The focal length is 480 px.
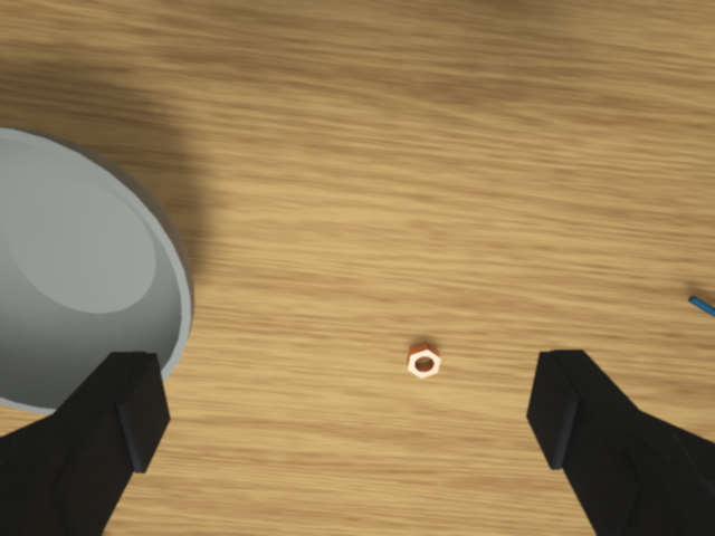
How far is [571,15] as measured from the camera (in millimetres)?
155

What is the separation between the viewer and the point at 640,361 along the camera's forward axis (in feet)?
0.695

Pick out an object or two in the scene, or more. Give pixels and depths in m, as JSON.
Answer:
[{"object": "nut", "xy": [426, 366], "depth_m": 0.210}, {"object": "bowl", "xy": [82, 269], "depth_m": 0.190}]

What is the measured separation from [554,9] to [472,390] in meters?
0.154

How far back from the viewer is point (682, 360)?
8.33 inches

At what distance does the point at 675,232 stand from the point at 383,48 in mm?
132

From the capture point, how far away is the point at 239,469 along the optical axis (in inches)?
9.48

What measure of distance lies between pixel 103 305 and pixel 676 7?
0.765 ft

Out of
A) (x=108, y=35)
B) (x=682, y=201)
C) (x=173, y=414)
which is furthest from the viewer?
(x=173, y=414)

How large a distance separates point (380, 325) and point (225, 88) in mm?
110

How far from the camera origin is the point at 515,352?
210 mm

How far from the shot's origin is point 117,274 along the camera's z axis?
19.1 cm

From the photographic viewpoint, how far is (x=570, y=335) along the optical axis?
0.206m

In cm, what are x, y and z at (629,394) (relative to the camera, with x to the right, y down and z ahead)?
(12.5, 5.8, 22.0)

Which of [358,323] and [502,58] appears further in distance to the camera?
[358,323]

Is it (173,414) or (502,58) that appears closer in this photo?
(502,58)

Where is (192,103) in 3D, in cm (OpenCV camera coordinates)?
(-5.7, -5.7, 16.7)

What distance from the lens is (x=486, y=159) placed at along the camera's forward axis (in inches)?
6.87
